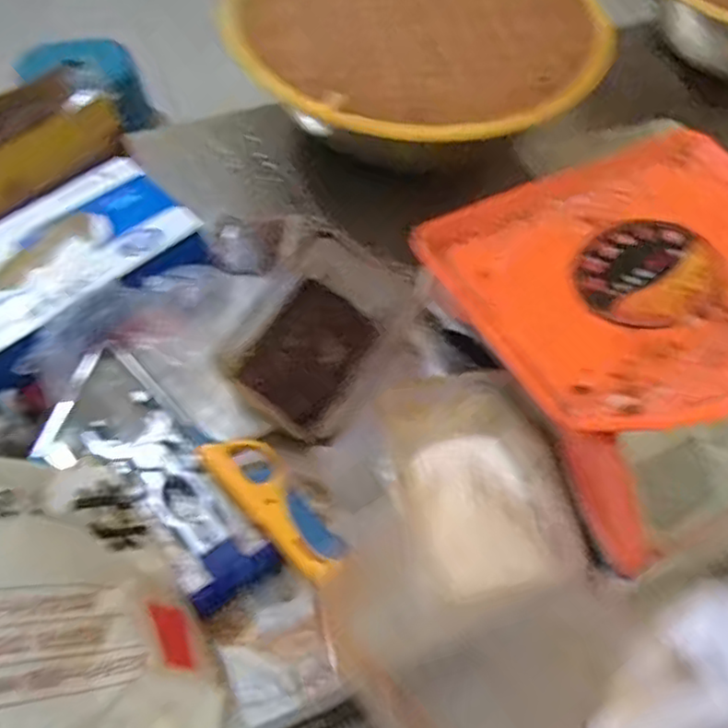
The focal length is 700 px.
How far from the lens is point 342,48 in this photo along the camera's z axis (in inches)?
26.23

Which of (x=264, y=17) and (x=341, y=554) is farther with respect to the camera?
(x=264, y=17)

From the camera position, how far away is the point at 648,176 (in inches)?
23.67

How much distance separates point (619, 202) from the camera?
57.7cm

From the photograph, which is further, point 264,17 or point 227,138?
point 227,138

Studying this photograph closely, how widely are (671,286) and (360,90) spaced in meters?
0.322

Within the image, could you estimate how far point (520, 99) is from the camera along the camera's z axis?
64.2cm

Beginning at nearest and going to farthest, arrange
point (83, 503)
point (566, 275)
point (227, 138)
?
point (83, 503), point (566, 275), point (227, 138)

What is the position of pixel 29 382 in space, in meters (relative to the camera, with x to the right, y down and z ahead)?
(-0.260, 0.015, 0.546)

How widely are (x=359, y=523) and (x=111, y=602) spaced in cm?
20.3

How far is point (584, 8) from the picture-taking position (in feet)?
2.343

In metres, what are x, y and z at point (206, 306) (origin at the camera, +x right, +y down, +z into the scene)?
(-0.133, -0.049, 0.595)

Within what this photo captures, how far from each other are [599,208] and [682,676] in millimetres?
372

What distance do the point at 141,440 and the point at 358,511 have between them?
0.585 feet

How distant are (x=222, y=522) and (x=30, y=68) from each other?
1493 millimetres

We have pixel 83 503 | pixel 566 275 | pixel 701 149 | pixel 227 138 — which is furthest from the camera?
pixel 227 138

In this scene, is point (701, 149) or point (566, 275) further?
point (701, 149)

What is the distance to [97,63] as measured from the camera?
1.691 meters

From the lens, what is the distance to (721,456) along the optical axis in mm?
517

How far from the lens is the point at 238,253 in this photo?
0.647 meters

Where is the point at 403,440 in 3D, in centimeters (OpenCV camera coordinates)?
(2.9, 5.8, 52.8)

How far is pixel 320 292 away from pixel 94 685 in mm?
360

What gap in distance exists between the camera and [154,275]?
579 mm
